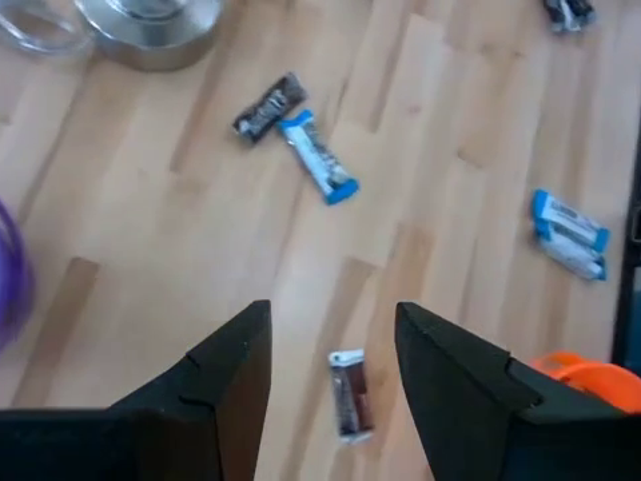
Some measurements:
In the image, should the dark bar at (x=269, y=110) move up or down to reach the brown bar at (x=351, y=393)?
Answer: down
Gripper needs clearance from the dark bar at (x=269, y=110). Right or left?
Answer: right
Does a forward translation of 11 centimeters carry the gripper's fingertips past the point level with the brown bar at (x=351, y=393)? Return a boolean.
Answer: False
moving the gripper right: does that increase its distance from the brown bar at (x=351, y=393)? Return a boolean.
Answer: False
